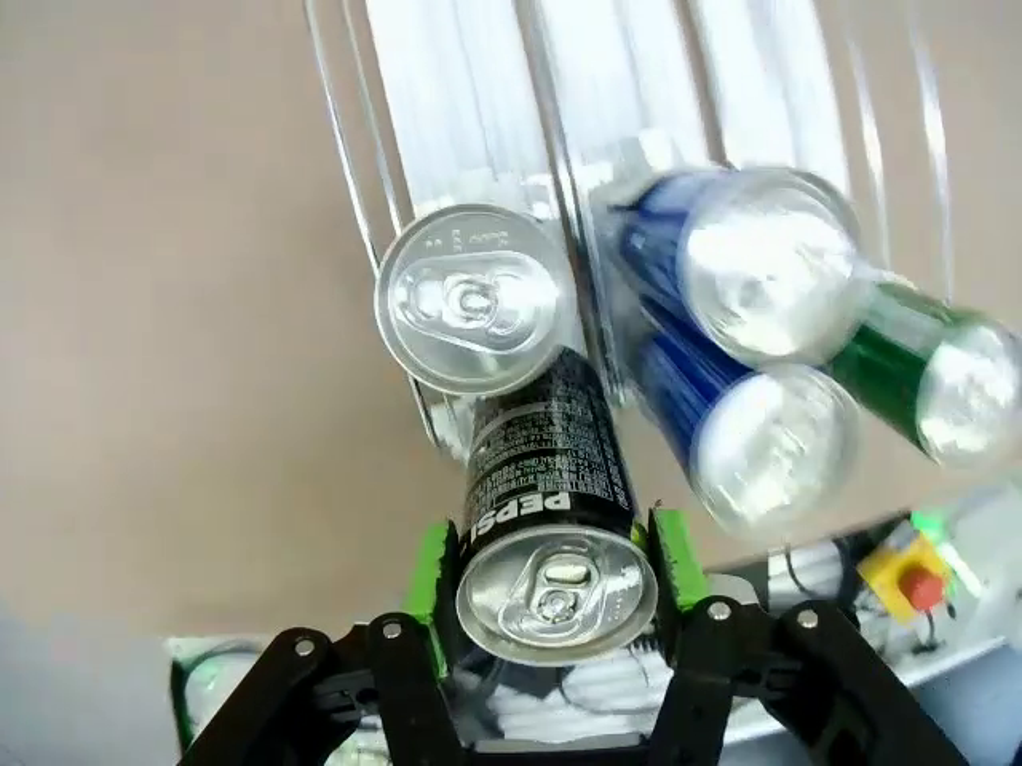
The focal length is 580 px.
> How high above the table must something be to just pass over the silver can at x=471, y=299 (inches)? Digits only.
4.8
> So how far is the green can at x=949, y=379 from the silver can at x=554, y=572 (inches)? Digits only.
5.2
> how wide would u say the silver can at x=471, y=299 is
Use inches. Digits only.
2.1
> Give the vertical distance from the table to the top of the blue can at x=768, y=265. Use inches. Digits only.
5.4
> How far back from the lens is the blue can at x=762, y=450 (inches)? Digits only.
5.9
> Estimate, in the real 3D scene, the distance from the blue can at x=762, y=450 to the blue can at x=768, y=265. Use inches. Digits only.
2.0
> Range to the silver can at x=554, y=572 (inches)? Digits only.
5.0
